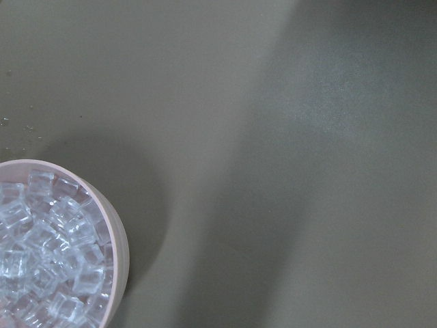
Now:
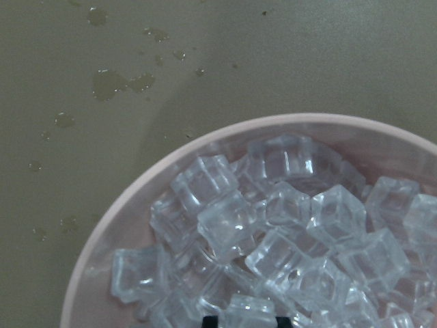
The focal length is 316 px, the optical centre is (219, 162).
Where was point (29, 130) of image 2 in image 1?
out of view
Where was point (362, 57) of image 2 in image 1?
[127, 136]
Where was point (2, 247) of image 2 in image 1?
out of view
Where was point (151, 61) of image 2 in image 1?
[26, 143]
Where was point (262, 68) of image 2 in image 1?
[78, 144]
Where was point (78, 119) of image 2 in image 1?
out of view
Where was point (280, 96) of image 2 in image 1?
[86, 157]
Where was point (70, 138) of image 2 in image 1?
out of view
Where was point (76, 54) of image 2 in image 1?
out of view
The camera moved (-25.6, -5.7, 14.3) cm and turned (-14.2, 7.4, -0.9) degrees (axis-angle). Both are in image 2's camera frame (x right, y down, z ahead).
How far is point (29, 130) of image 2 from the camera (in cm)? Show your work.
In image 1: out of view, so can't triangulate
Estimated depth ≈ 22.3 cm
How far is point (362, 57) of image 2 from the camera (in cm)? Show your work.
In image 1: (127, 136)
Lens distortion: small
Corrected for the turn = (127, 136) rotated by (14.2, -7.4, 0.9) degrees = (75, 48)
Shift in x = 75 - 362 = -287 px
Pixels from centre = 75 - 219 = -144 px
Depth = (focal length * move right - pixels from centre * move ahead) / shift = (316 * (-25.6) - (-144) * 14.3) / (-287) = (-8089.6 - (-2059.2)) / (-287) = -6030.4 / (-287) = 21.0 cm
